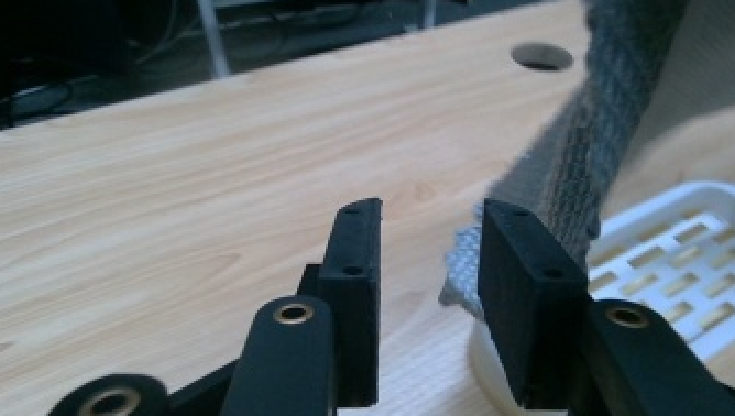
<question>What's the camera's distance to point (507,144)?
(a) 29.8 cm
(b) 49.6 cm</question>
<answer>a</answer>
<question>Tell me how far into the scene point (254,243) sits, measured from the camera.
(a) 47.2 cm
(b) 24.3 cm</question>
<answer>b</answer>
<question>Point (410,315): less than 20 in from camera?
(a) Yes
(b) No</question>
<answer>a</answer>
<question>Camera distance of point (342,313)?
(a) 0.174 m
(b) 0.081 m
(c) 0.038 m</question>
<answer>b</answer>
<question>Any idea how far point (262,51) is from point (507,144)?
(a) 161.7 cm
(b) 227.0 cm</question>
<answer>a</answer>
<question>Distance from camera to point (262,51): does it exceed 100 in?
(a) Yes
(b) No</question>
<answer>b</answer>
